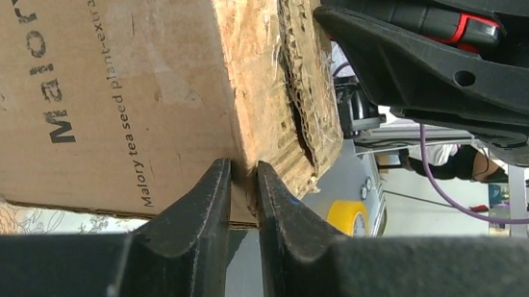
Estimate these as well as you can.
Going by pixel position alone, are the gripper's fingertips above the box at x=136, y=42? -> No
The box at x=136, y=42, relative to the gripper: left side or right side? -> Left
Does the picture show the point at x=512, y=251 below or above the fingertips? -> Below
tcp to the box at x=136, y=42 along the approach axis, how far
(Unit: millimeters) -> 36 millimeters
